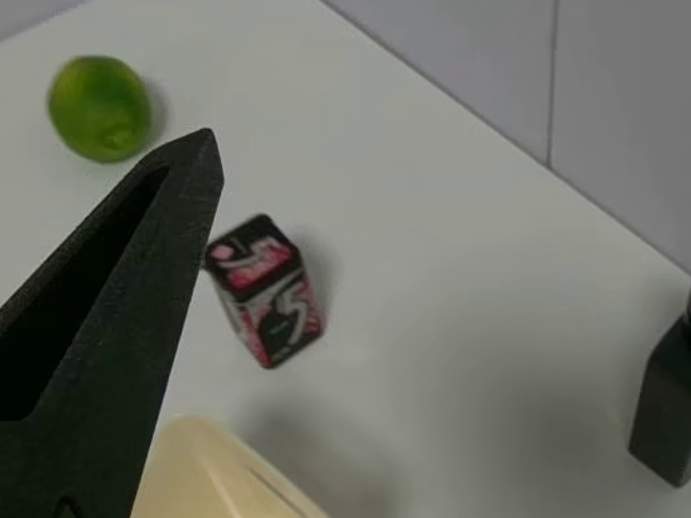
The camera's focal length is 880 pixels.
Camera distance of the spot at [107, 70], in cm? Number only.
62.7
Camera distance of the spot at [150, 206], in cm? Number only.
11.3
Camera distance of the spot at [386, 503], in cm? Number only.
47.3
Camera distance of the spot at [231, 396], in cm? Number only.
52.3
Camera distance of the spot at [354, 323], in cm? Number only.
54.9
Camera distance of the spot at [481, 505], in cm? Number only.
46.6
